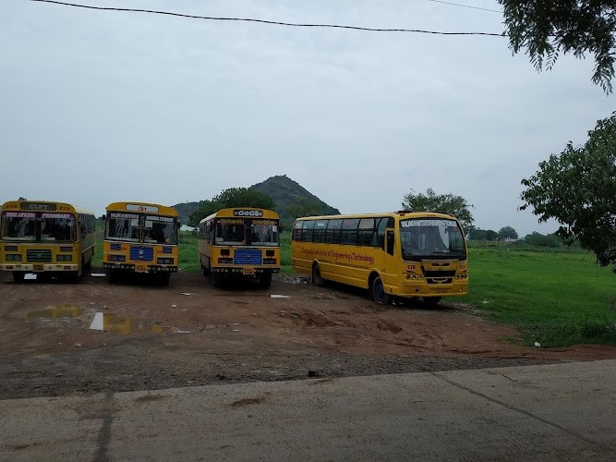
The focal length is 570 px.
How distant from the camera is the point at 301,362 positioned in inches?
361

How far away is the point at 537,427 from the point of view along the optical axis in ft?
19.3

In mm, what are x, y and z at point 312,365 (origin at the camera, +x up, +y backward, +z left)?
(-2088, -8932, -71)

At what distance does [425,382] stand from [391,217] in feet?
34.0

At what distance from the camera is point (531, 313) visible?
17.9m

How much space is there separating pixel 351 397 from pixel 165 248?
1336 cm

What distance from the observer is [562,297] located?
23.1 metres

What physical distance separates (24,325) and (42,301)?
3640 mm

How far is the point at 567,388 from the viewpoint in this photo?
754 centimetres

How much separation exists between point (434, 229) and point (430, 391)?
34.4ft

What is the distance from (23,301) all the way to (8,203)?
187 inches

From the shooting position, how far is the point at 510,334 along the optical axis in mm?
14227

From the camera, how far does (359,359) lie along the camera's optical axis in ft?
31.5

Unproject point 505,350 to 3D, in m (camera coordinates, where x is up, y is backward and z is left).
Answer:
(-2.38, -11.51, -3.93)

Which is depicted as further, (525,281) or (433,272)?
(525,281)

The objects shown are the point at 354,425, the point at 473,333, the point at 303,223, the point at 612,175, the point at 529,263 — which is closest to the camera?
the point at 354,425

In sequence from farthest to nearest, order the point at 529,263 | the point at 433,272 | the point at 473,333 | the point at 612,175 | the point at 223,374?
1. the point at 529,263
2. the point at 433,272
3. the point at 473,333
4. the point at 612,175
5. the point at 223,374

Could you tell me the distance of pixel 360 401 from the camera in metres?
6.56

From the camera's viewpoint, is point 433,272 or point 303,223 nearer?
point 433,272

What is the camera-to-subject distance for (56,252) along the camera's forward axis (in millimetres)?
18722

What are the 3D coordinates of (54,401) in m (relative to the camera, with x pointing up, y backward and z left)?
(-1.86, -6.23, 2.78)

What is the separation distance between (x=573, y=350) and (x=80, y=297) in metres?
12.6

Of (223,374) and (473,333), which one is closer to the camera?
(223,374)
